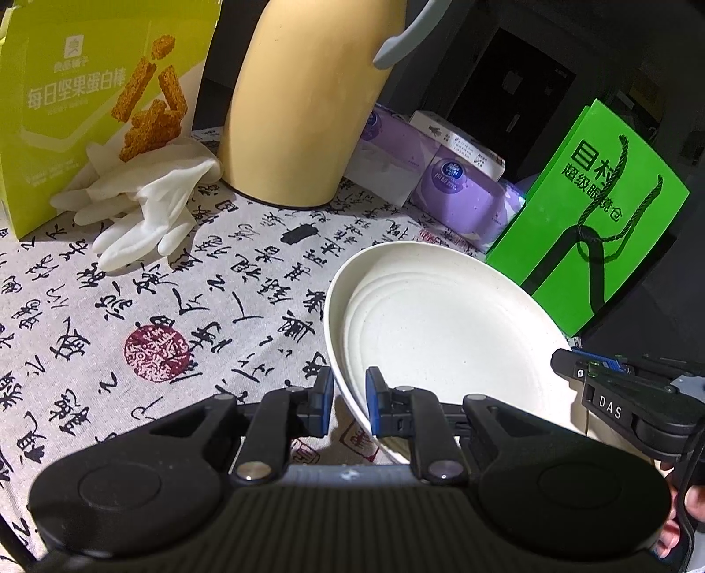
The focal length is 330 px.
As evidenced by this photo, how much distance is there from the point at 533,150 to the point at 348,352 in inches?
179.96

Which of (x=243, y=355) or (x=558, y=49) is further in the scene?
(x=558, y=49)

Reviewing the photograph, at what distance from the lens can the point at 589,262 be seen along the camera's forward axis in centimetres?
34.1

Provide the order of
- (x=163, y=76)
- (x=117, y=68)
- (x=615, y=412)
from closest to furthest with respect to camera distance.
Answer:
(x=615, y=412), (x=117, y=68), (x=163, y=76)

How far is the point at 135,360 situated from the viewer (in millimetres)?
153

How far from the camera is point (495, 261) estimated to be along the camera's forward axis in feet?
1.333

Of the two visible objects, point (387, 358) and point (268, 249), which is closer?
point (387, 358)

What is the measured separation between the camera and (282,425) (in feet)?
0.250

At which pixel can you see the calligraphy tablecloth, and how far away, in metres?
(132, 309), 0.173 metres

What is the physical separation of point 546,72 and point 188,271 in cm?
475.0

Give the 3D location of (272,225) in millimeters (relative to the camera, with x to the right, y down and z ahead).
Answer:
(-71, -61, 288)

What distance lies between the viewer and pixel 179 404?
14.9cm

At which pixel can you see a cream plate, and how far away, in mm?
[441,326], 226 mm

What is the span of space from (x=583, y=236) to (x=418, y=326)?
0.287 m

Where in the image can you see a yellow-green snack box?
[88,97]

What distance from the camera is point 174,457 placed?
56mm

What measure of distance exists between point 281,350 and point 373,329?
0.194 feet

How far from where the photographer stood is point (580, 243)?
1.114 feet

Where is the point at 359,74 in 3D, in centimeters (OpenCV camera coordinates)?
(0.7, -18.5, 23.6)

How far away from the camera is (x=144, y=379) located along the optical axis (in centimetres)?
14.9
